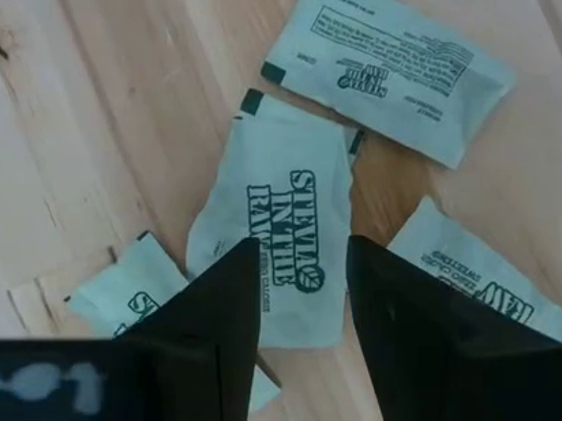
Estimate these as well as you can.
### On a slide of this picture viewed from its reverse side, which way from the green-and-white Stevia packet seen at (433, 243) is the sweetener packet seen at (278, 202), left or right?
right

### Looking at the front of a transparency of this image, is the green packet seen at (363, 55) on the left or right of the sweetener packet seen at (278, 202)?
right

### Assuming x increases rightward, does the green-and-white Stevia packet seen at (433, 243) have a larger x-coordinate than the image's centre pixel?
yes

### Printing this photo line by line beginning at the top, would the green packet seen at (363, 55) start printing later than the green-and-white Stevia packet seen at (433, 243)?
no

